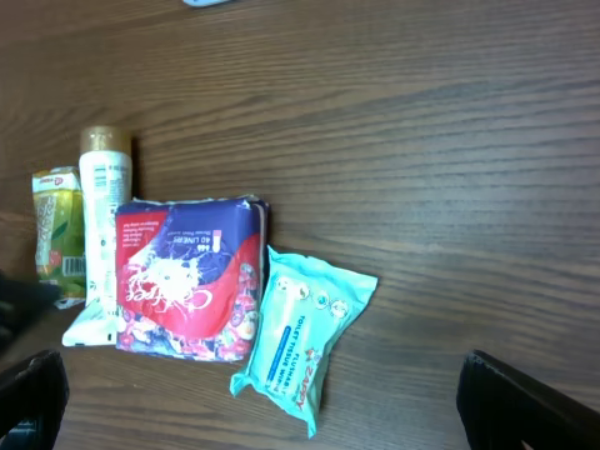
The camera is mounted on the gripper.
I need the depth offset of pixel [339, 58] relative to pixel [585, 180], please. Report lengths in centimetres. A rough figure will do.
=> 6cm.
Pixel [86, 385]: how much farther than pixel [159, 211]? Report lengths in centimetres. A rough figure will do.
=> 8cm.
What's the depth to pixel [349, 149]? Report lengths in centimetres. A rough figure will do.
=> 33cm.
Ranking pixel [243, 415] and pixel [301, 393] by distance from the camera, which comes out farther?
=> Pixel [243, 415].
